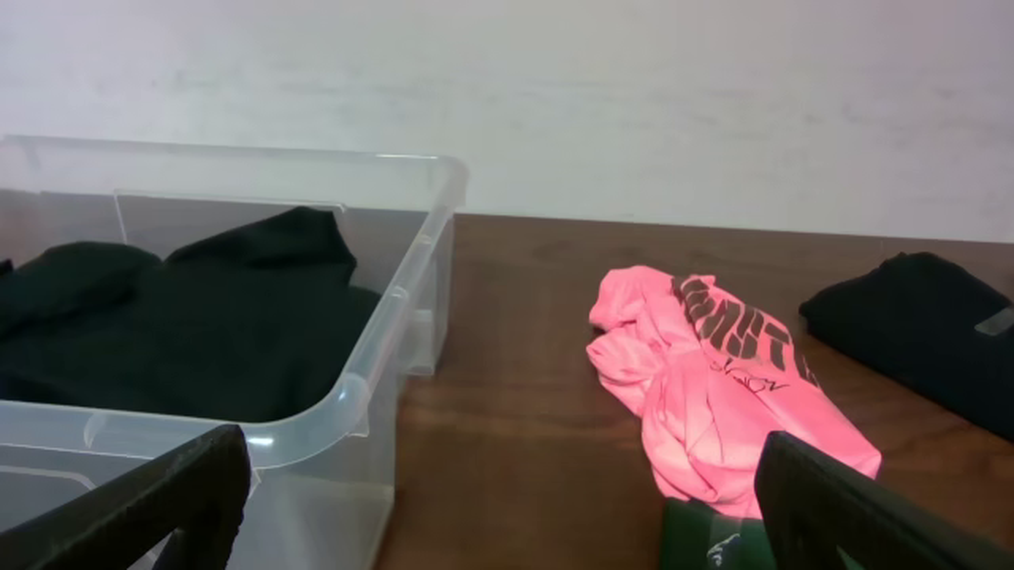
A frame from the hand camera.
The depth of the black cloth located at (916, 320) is 37 centimeters.
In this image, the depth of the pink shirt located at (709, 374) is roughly 32 centimeters.
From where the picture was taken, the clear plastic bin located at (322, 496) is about 19 centimeters away.
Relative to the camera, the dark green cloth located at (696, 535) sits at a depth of 24 centimeters.
